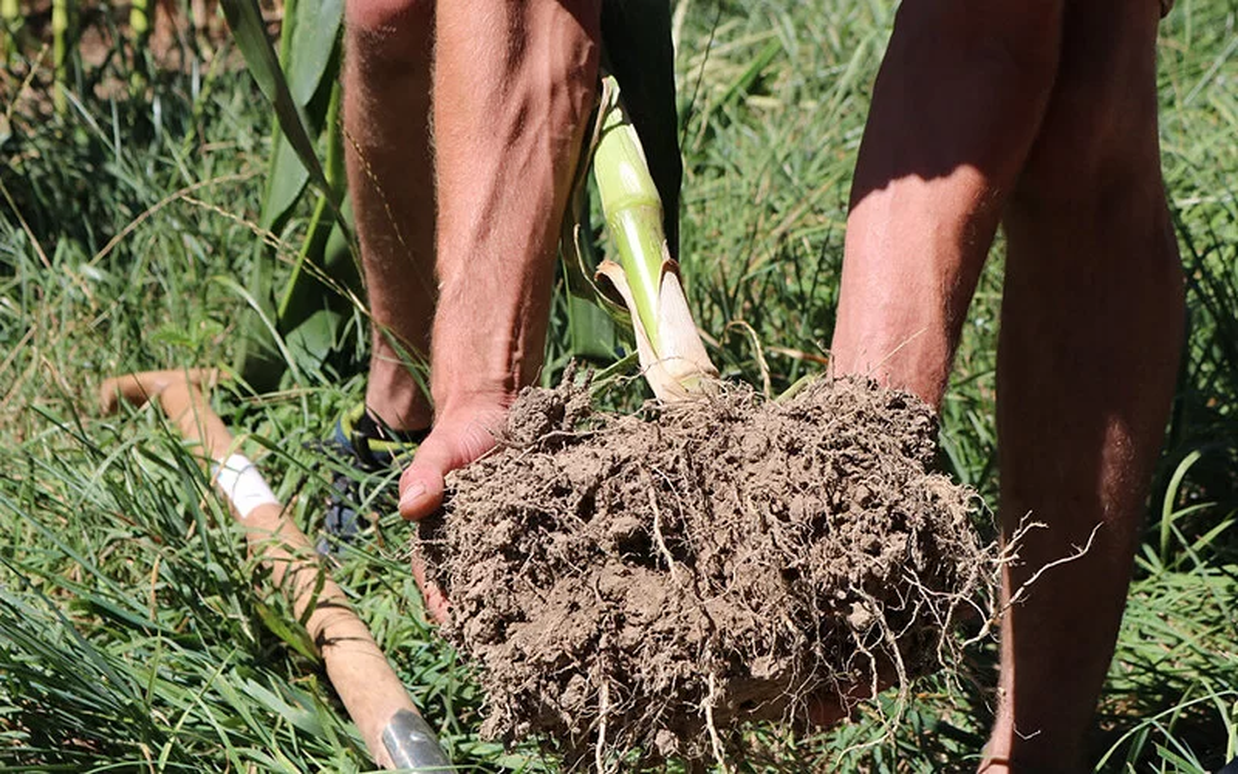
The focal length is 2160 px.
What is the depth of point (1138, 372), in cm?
140.0
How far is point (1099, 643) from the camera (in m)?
1.433
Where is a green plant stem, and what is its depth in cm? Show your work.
Position in the image: (630, 209)
Edges: (605, 79), (655, 349)
Span in the image = √((655 - 605)² + (349 - 79)²) = 275 px
Actual span ≈ 16.8 cm
Depth = focal length × actual span / span in the image = 2160 × 16.8 / 275 = 132.0 cm
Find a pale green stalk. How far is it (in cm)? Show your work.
Position in the image: (646, 259)
Edges: (605, 79), (680, 398)
Span in the image = √((680 - 605)² + (398 - 79)²) = 328 px
Actual span ≈ 19.7 cm
Depth = focal length × actual span / span in the image = 2160 × 19.7 / 328 = 129.7 cm
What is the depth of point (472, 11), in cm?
131.9
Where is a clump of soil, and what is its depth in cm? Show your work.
Position in the image: (703, 562)
Edges: (448, 595), (967, 525)
Span in the image = √((967 - 448)² + (595 - 525)²) = 524 px
Actual span ≈ 27.7 cm
Depth = focal length × actual span / span in the image = 2160 × 27.7 / 524 = 114.2 cm
